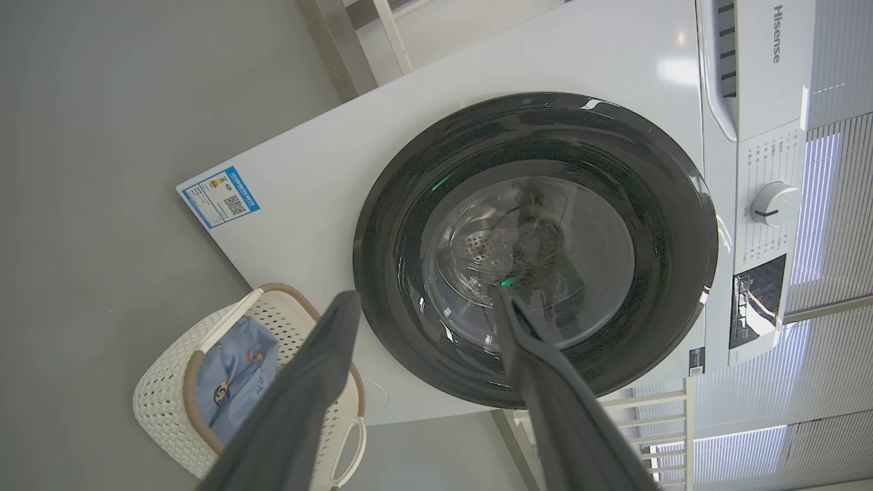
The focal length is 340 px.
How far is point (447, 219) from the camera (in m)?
0.476
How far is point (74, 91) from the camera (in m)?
0.392
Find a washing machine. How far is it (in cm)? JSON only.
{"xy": [559, 168], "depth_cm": 40.5}
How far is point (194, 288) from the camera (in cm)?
48.1
